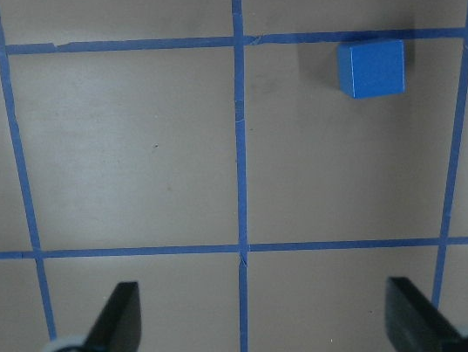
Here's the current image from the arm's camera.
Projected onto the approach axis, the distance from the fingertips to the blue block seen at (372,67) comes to 8.8in.
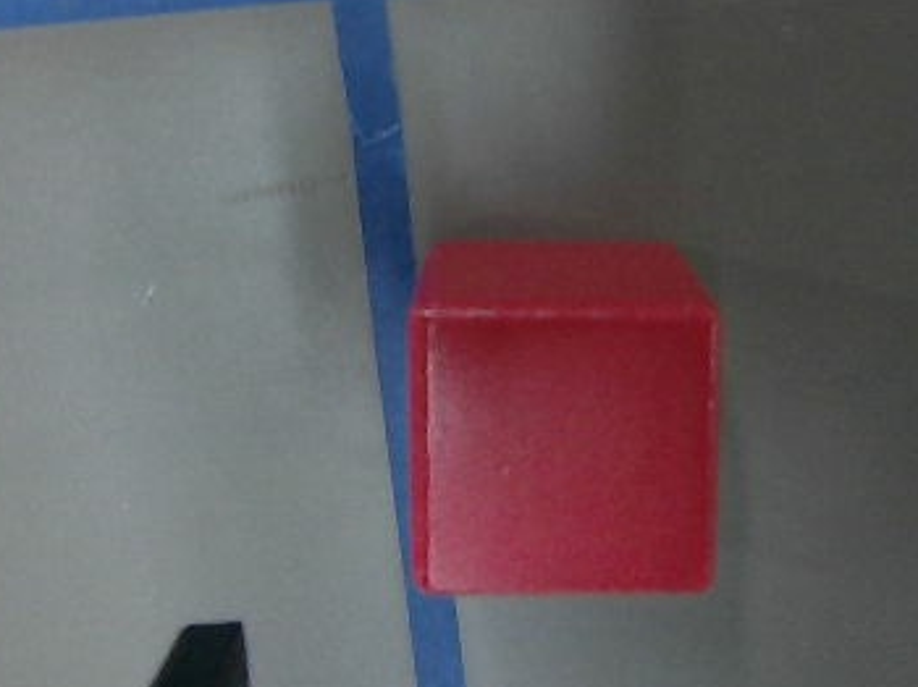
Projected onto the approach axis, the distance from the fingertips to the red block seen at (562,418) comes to 0.8in.
